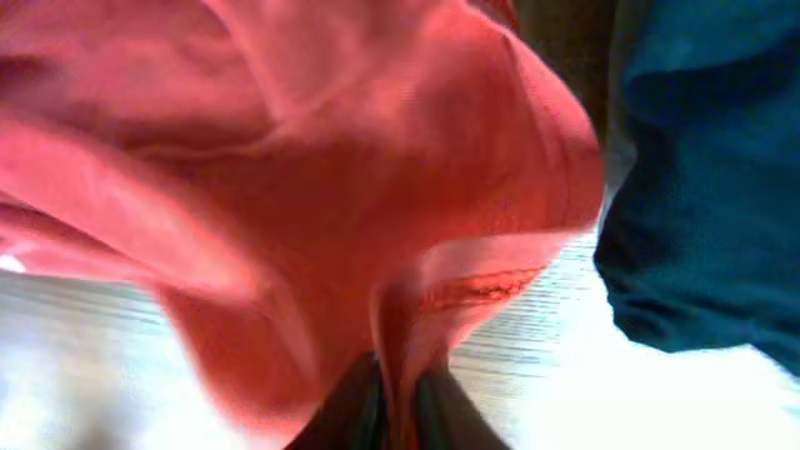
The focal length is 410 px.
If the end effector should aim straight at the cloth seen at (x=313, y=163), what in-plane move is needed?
To point right at the cloth seen at (x=313, y=163), I need to shift 35 millimetres left and 24 millimetres up.
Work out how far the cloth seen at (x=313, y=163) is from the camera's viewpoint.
The cloth seen at (x=313, y=163) lies at roughly 168 millimetres from the camera.
